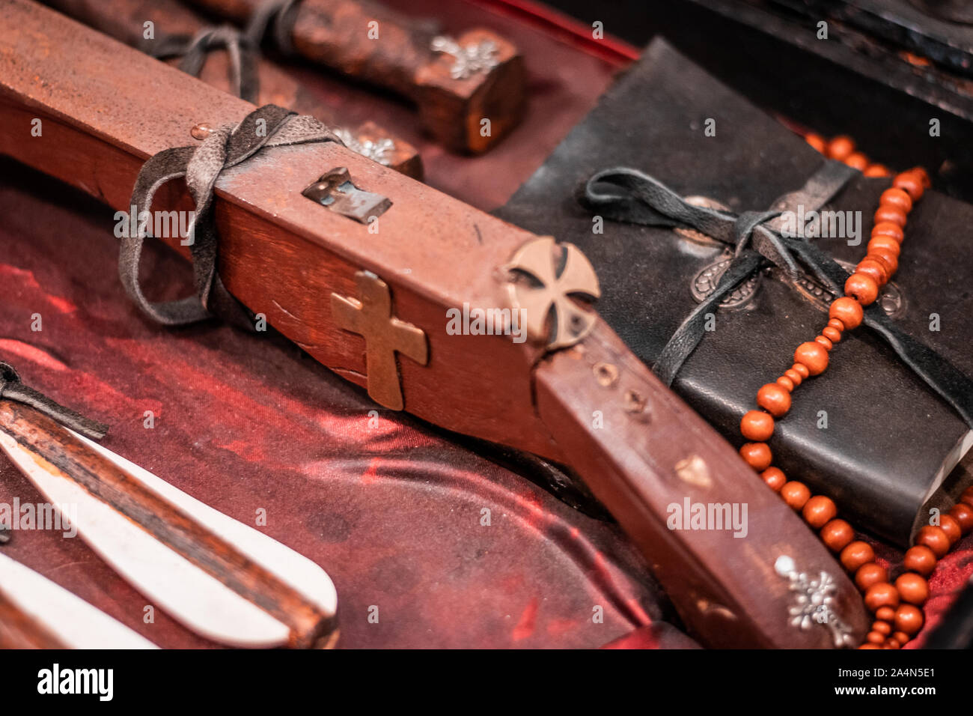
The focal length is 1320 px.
The true width of the wooden handle located at (679,475) is 3.2 cm.
The actual distance between the metal cross emblem located at (379,336) and the wooden handle located at (679,475) is close to 8.5 cm.
The z-distance from the camera to the black leather ribbon located at (203,194) is 34.3 cm.
The longest measurement of the metal cross emblem located at (379,336) is around 3.7 cm.
